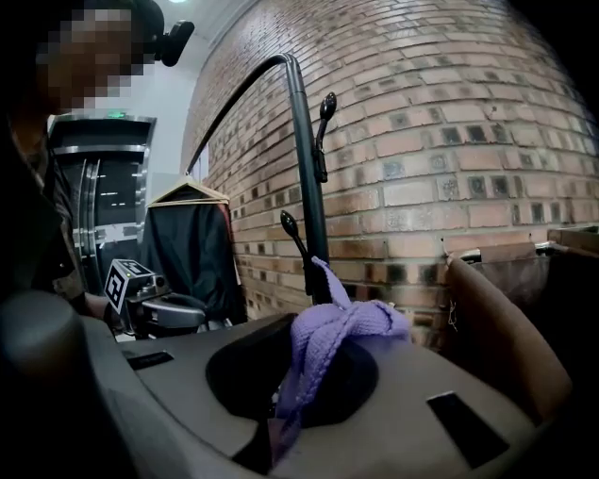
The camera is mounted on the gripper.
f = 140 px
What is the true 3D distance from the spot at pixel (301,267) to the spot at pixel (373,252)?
Around 238 millimeters.

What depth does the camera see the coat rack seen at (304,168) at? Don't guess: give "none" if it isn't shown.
Maybe 153 millimeters.

